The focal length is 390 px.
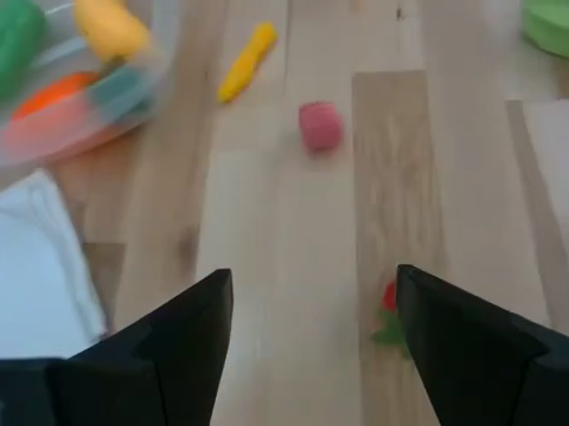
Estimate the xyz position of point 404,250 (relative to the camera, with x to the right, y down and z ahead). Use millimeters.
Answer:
(65, 20, 210)

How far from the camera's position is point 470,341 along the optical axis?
7.2 cm

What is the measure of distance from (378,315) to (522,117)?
148mm

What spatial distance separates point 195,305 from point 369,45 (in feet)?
0.784

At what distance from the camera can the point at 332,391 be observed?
0.621 feet

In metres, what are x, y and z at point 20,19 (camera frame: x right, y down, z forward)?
(-0.183, -0.135, 0.261)

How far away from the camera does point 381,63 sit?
0.840ft

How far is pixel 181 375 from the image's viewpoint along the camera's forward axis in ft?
0.221

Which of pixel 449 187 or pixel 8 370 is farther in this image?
pixel 449 187

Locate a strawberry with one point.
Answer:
(389, 315)

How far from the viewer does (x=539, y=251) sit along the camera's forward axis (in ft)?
0.666

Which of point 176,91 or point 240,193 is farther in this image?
point 176,91

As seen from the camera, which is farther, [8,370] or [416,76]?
[416,76]

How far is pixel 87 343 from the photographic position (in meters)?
0.197

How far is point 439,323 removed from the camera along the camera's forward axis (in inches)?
3.25

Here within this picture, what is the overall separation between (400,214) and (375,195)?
0.018 meters

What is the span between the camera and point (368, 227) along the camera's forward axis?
217 mm

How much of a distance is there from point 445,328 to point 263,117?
0.646 feet
